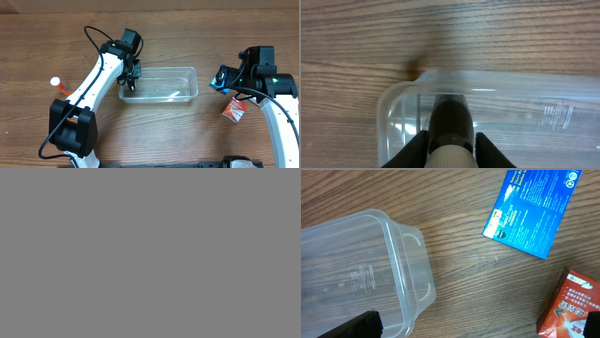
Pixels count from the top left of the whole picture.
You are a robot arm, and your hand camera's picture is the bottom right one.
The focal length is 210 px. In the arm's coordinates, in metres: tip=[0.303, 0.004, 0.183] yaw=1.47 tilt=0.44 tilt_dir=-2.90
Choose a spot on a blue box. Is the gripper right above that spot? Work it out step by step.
Blue box: at (532, 202)
Going straight down, the gripper lands at: (503, 268)
Error right in the picture ~ 0.035 m
Error up in the picture ~ 0.083 m
Picture right, in the arm's axes = (cos(yaw), sin(yaw)) = (cos(1.47), sin(1.47)) = (0.101, 0.995)
Picture up, in the arm's axes = (-sin(yaw), cos(yaw)) = (-0.995, 0.101)
Move = error right * picture right + error up * picture up = 0.035 * (0.101, 0.995) + 0.083 * (-0.995, 0.101) = (-0.079, 0.043) m
New position = tip + move = (0.303, 0.004) + (-0.079, 0.043) = (0.224, 0.047) m
Length of the move = sqrt((-0.079)**2 + 0.043**2) = 0.090 m
Lined up (within 0.02 m)? 0.090 >= 0.02, so no
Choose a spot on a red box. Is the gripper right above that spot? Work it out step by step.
Red box: at (578, 308)
Going straight down, the gripper lands at: (503, 268)
Error right in the picture ~ 0.088 m
Error up in the picture ~ -0.039 m
Picture right, in the arm's axes = (cos(yaw), sin(yaw)) = (cos(1.47), sin(1.47)) = (0.101, 0.995)
Picture up, in the arm's axes = (-sin(yaw), cos(yaw)) = (-0.995, 0.101)
Move = error right * picture right + error up * picture up = 0.088 * (0.101, 0.995) + (-0.039) * (-0.995, 0.101) = (0.048, 0.084) m
New position = tip + move = (0.303, 0.004) + (0.048, 0.084) = (0.351, 0.088) m
Length of the move = sqrt(0.048**2 + 0.084**2) = 0.097 m
Lined up (within 0.02 m)? 0.097 >= 0.02, so no
